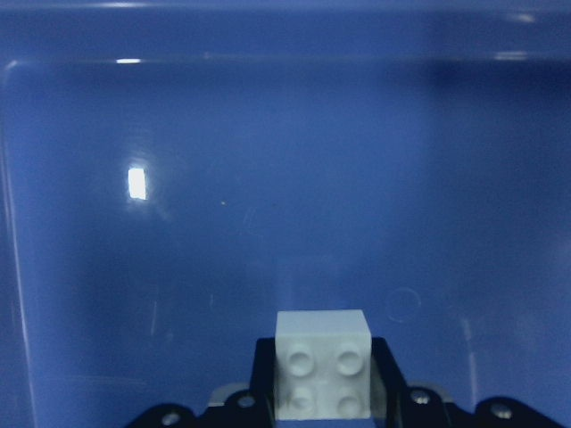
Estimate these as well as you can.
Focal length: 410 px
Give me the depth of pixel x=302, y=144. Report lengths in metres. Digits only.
0.176

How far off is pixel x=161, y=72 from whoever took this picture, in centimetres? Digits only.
17.0

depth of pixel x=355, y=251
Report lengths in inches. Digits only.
7.2

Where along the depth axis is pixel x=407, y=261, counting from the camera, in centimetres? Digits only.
18.2

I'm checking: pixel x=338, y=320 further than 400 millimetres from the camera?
No

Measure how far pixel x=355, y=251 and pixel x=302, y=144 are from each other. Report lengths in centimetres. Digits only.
5.2

